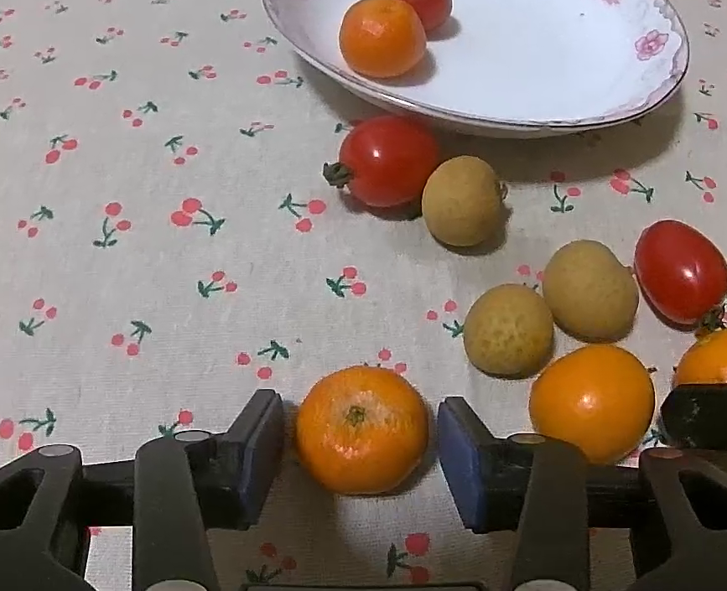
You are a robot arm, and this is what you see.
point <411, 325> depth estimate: 0.192 m
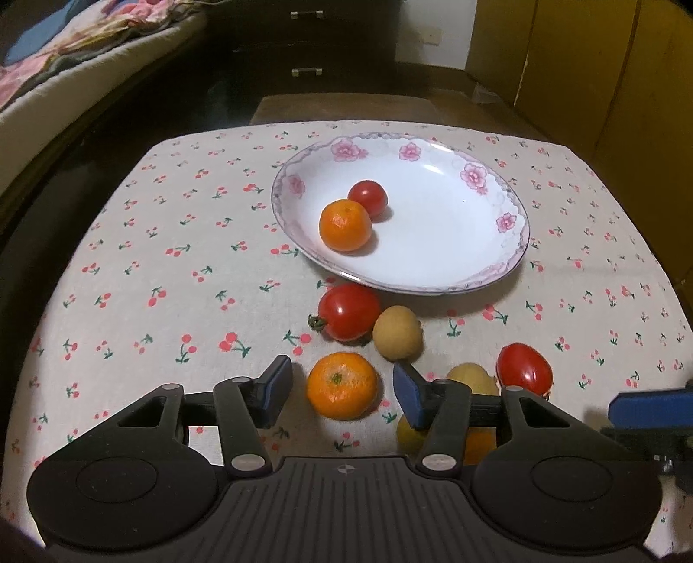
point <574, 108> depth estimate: 0.644 m
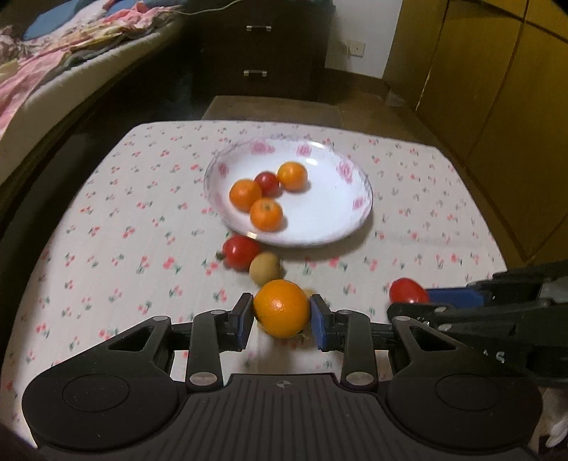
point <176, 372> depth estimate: 0.178 m
